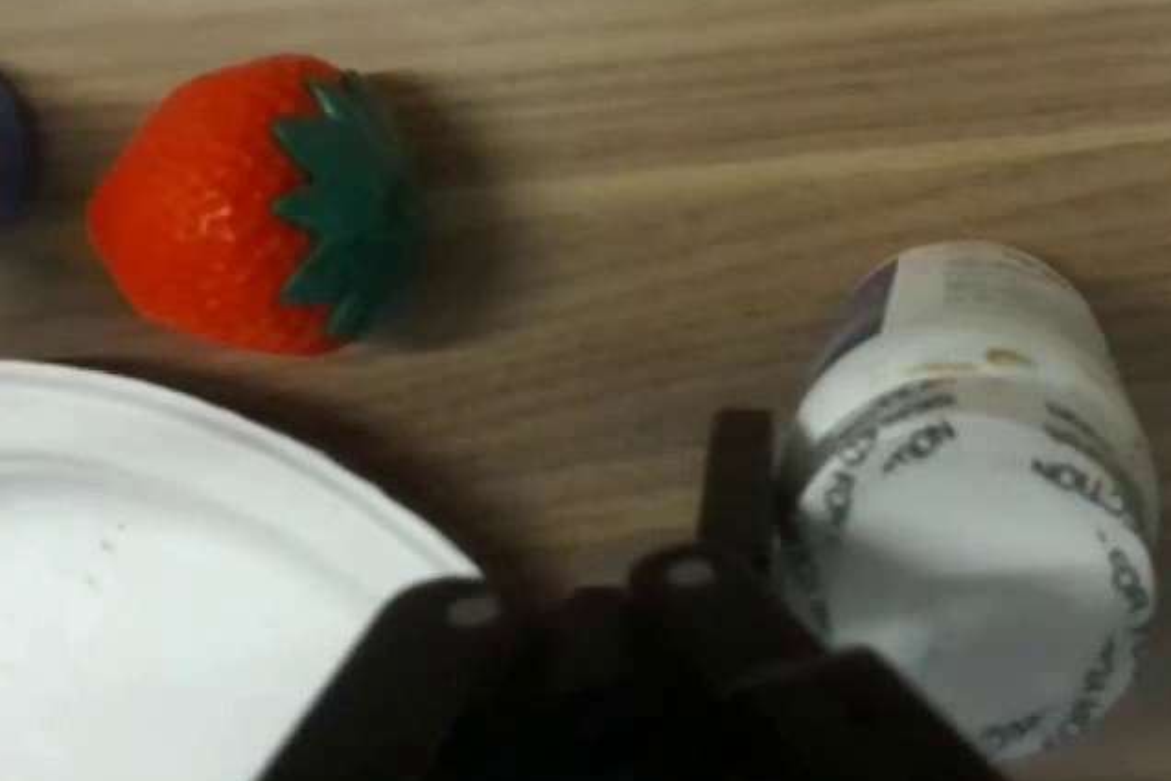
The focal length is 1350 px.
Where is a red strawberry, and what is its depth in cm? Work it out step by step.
Position in the image: (220, 214)
Edges: (89, 206), (413, 206)
Apparent size = 413 − 89 = 324 px
Physical size ≈ 4.6 cm
Depth = focal length × physical size / apparent size = 1350 × 4.6 / 324 = 19.2 cm
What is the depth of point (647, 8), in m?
0.216
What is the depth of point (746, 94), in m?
0.217
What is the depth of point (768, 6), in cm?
21.3
